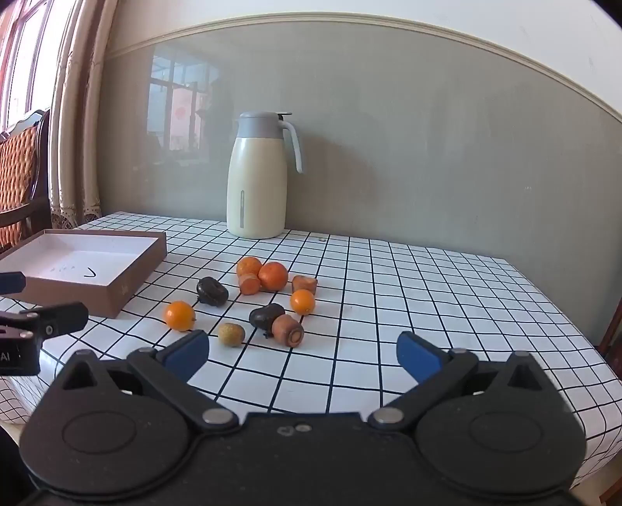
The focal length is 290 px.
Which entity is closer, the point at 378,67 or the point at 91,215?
the point at 378,67

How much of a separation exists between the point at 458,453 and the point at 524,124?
0.83 metres

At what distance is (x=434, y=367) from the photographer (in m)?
0.09

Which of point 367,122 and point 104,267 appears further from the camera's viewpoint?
point 367,122

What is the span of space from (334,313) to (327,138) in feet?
1.48

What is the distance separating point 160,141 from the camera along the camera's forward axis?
708mm

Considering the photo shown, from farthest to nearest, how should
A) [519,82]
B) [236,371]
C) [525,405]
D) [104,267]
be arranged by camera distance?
1. [519,82]
2. [104,267]
3. [236,371]
4. [525,405]

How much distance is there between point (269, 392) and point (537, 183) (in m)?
0.80

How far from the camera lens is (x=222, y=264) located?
0.49m

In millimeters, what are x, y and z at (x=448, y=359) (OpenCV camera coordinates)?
(49, 32, 87)

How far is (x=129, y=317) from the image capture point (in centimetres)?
31.6

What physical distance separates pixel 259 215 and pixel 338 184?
0.21 metres

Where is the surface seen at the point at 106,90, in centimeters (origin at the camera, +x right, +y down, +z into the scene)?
(-66.5, -58.6, 66.8)

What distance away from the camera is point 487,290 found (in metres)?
0.47

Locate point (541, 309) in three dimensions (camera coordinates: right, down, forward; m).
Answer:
(0.442, 0.083, 0.401)

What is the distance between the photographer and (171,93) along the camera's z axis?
2.149 ft

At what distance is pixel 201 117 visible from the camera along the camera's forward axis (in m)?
0.67

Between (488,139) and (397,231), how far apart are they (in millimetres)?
343

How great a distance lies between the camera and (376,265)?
54.1 centimetres

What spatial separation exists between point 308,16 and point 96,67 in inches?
26.06

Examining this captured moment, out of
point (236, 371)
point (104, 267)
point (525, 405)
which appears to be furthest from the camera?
point (104, 267)

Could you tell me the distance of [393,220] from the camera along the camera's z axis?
680 mm

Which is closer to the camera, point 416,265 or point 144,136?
point 416,265
